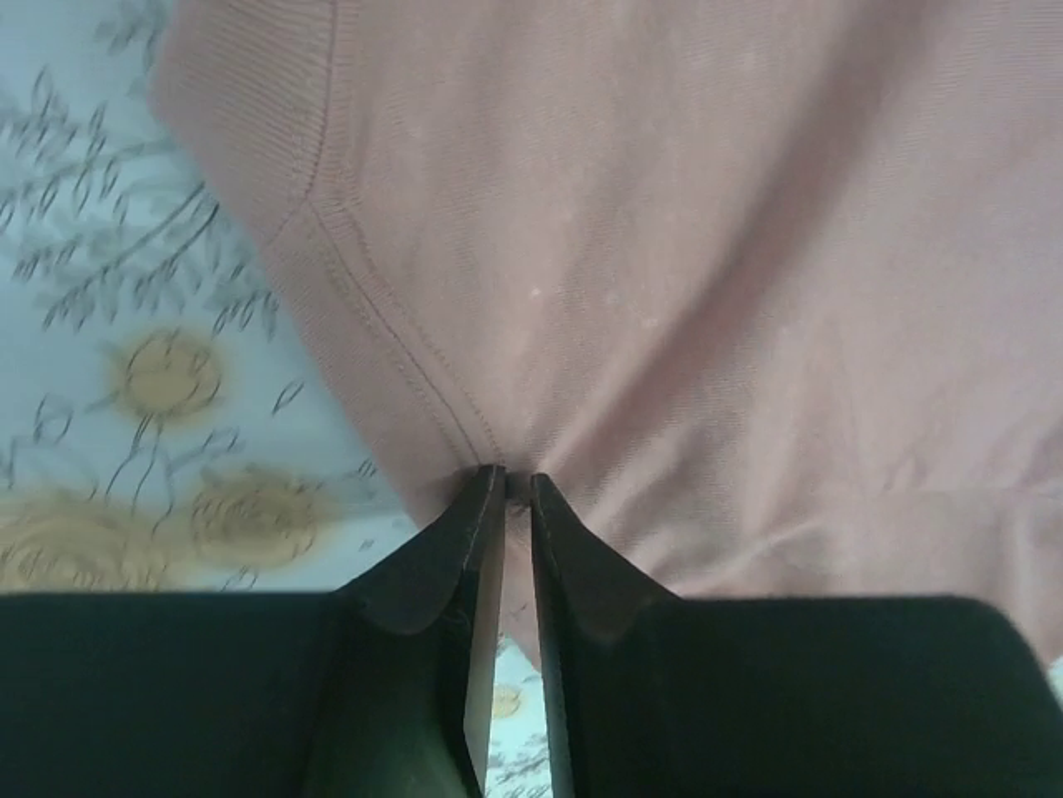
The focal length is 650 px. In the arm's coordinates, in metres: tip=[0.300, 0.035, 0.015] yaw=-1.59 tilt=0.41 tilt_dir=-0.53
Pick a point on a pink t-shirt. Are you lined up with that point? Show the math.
Pink t-shirt: at (698, 250)
Spot straight below the gripper: (511, 479)
Error right in the picture ≈ 0.041 m
Error up in the picture ≈ 0.051 m
Picture right, in the arm's axes = (cos(yaw), sin(yaw)) = (cos(-1.59), sin(-1.59)) = (-0.019, -1.000)
Picture up, in the arm's axes = (-sin(yaw), cos(yaw)) = (1.000, -0.019)
Move = error right · picture right + error up · picture up = 0.041 · (-0.019, -1.000) + 0.051 · (1.000, -0.019) = (0.050, -0.042) m
Target = tip + move = (0.300, 0.035) + (0.050, -0.042) = (0.350, -0.007) m
Distance to move = √(0.050² + (-0.042)²) = 0.065 m
Lined up (within 0.02 m)? 0.065 ≥ 0.02, so no
